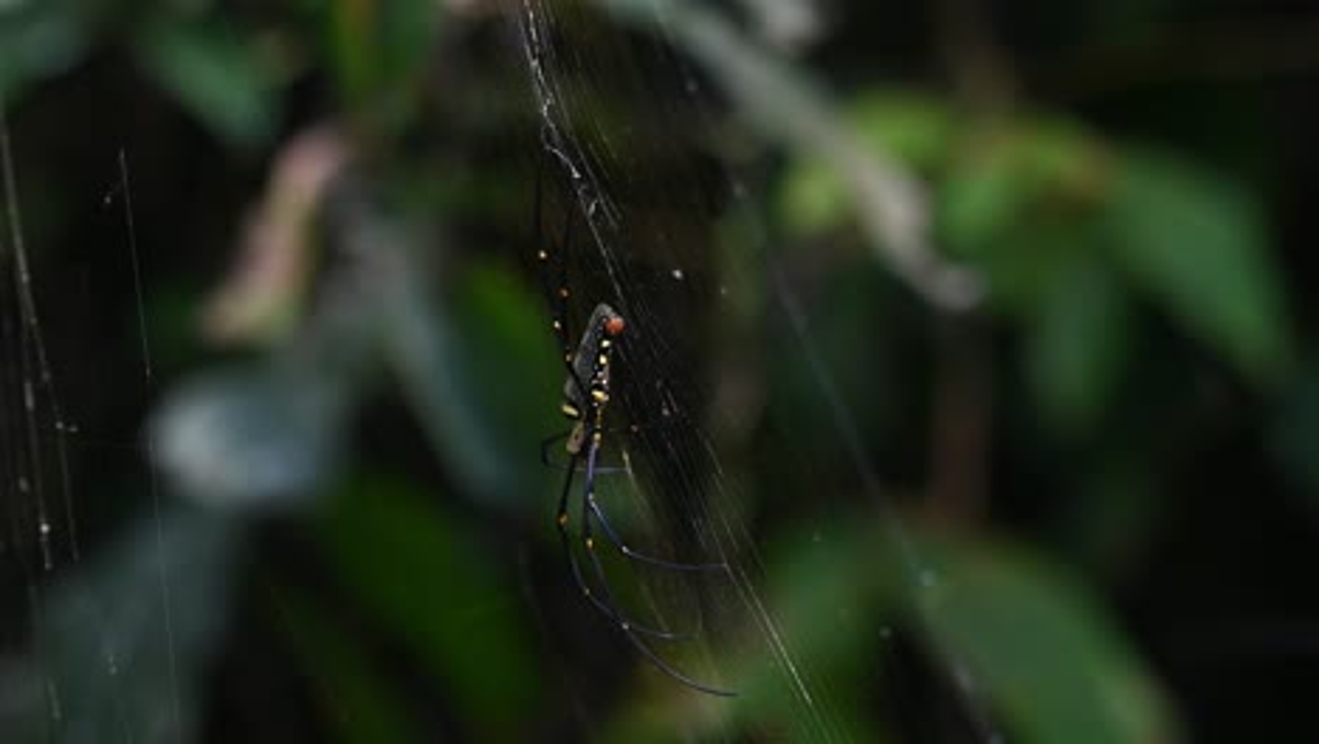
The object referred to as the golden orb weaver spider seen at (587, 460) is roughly 5.1in long.
